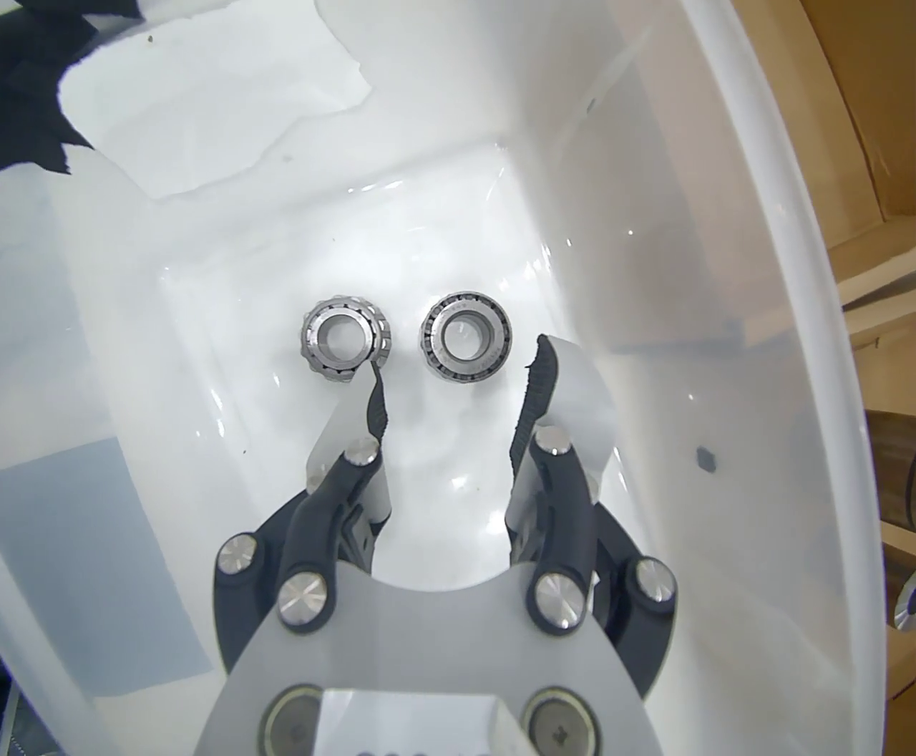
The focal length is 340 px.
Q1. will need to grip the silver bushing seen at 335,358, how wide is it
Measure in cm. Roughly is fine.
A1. 4 cm

